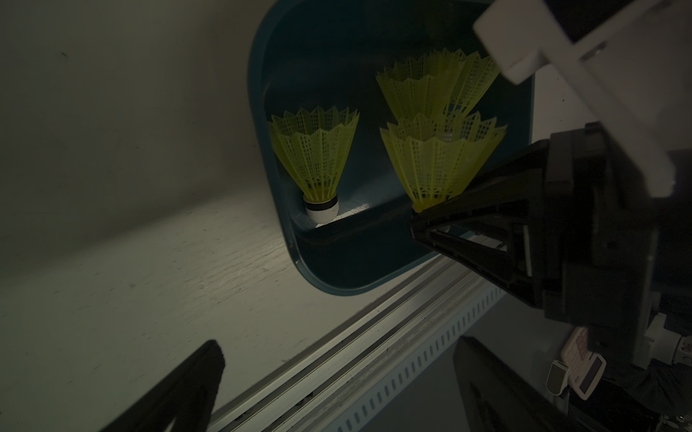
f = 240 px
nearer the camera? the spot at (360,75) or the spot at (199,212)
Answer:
the spot at (199,212)
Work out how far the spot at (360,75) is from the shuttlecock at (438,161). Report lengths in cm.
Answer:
10.6cm
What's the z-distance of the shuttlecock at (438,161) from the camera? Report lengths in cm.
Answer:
14.1cm
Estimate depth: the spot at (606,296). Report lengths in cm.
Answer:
8.8cm
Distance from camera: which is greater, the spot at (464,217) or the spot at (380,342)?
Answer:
the spot at (380,342)
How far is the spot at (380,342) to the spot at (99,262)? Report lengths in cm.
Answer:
25.2cm
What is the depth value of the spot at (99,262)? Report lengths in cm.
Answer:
14.5cm
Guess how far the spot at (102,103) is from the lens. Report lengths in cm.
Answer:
13.4cm
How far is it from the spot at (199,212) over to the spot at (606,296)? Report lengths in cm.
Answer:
21.0cm
